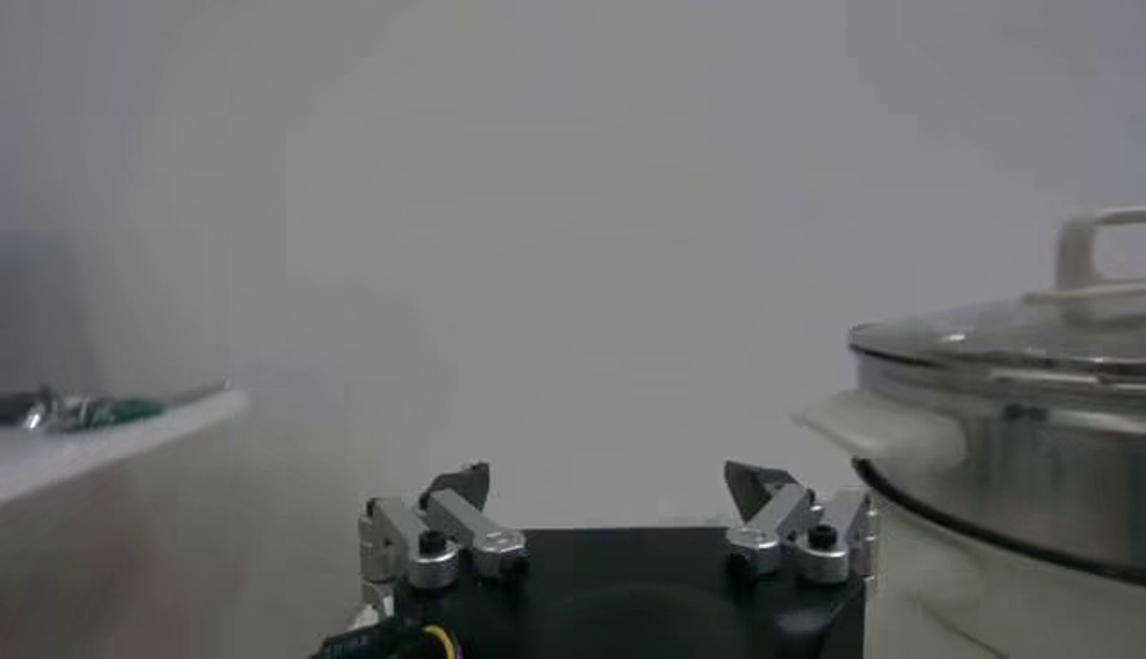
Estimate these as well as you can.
Distance of the handle located at column 881, row 428 from the lens? No need to be exact. Tell me briefly.
Estimated at 273 mm.

Check the length of the handle located at column 881, row 428. No need to be exact. Answer in a sentence.
I'd say 77 mm.

